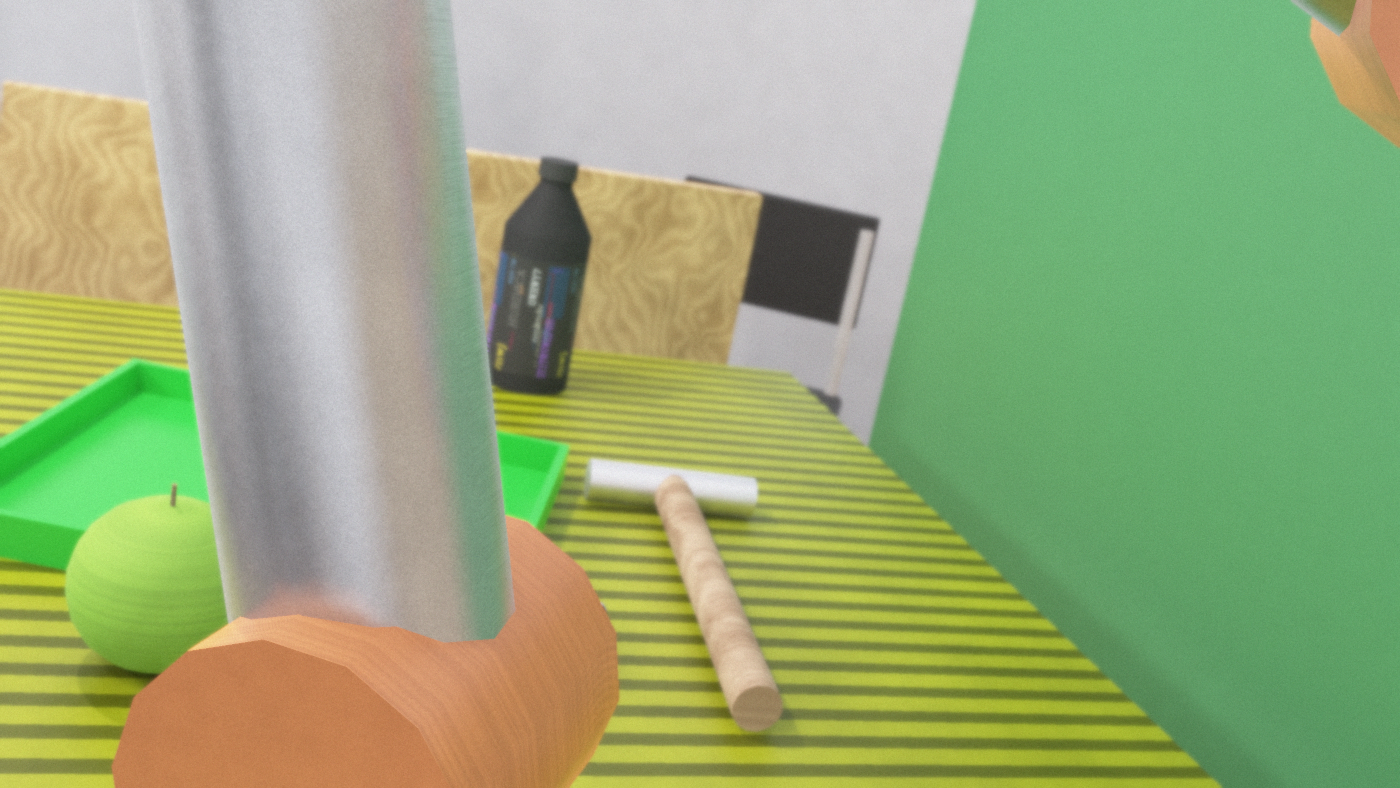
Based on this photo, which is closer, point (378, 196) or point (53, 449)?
point (378, 196)

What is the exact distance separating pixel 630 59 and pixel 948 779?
11.792 ft

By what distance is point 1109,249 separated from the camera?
3.324 feet

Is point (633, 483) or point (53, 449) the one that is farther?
point (633, 483)

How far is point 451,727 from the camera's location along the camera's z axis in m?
0.306

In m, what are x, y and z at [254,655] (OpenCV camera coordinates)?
(-0.097, 0.057, 0.304)

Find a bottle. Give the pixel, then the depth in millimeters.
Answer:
(539, 285), 1058 millimeters

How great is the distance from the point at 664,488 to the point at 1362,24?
62.4 centimetres

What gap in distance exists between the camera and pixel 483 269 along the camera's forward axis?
4.534 feet

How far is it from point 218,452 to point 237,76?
8.5 centimetres

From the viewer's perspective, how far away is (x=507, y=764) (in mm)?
320

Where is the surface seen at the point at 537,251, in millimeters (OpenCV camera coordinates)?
(-122, -107, 1050)

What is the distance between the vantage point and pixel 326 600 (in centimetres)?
31.4

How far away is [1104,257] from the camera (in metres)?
1.018

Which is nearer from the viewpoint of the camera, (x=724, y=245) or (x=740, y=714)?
(x=740, y=714)

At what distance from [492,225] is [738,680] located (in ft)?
2.607

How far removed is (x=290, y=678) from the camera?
0.992 ft

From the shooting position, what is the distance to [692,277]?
1.446m
